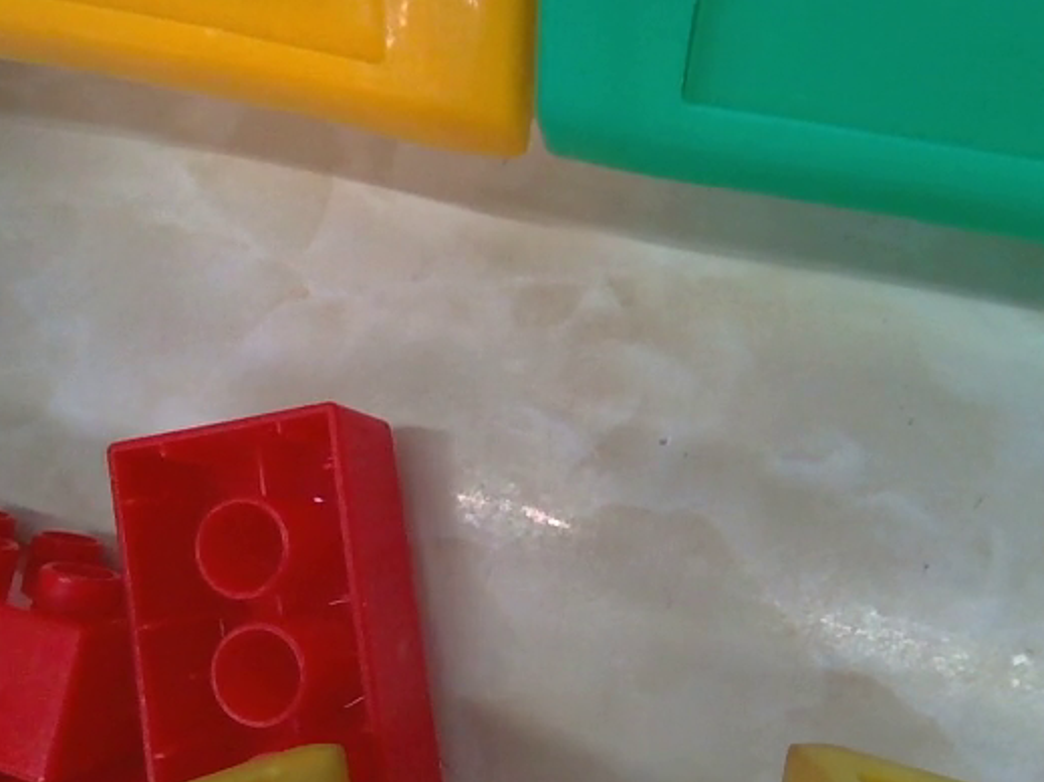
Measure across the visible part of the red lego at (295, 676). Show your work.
True span ~ 3.6 cm
Opposite edges: (141, 698), (423, 658)
Span in the image = sqrt((423 - 141)**2 + (698 - 658)**2) = 285 px
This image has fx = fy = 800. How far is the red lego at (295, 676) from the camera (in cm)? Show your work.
Depth = focal length * true span / span in the image = 800 * 3.6 / 285 = 10.1 cm
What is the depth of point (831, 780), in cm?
7.9
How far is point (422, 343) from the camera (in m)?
0.12
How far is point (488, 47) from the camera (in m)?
0.08
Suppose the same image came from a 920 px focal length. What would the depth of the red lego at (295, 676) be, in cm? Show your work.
Depth = focal length * true span / span in the image = 920 * 3.6 / 285 = 11.6 cm
